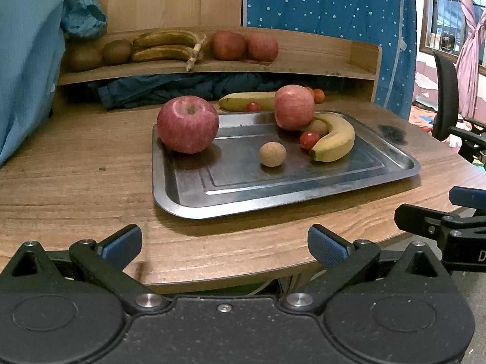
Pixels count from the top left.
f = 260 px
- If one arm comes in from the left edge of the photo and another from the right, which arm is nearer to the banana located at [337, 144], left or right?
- right
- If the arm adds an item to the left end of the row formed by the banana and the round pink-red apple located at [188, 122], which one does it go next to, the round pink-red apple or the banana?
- the round pink-red apple
